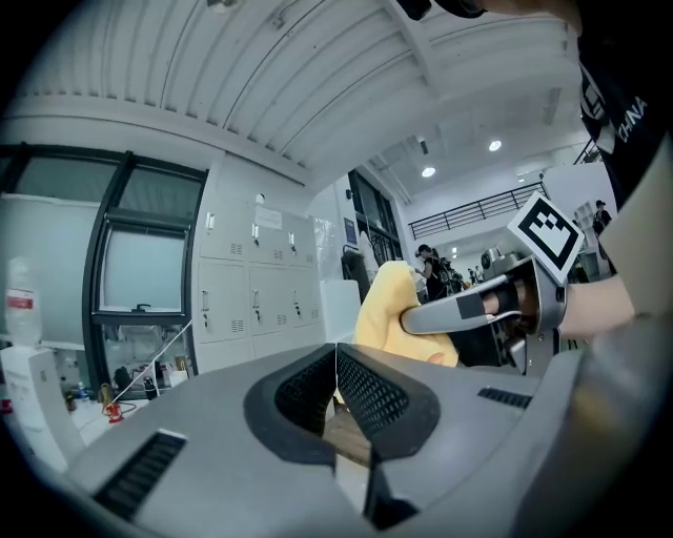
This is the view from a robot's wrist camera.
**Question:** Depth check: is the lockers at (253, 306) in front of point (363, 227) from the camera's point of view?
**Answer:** Yes.

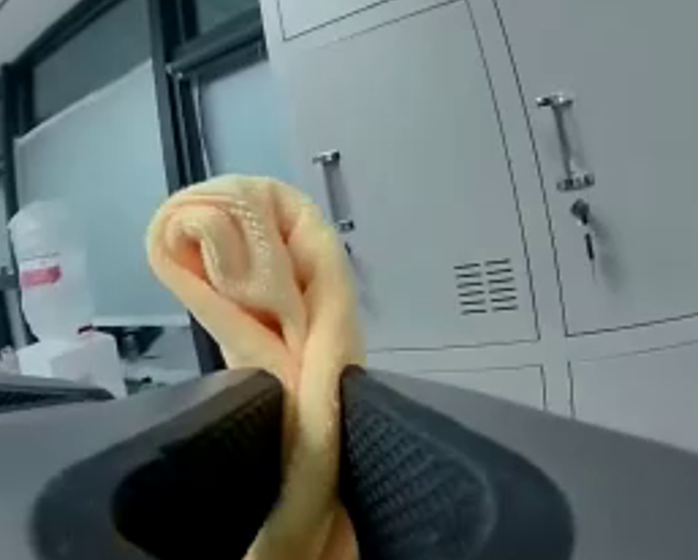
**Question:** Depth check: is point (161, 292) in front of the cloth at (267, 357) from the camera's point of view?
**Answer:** No.

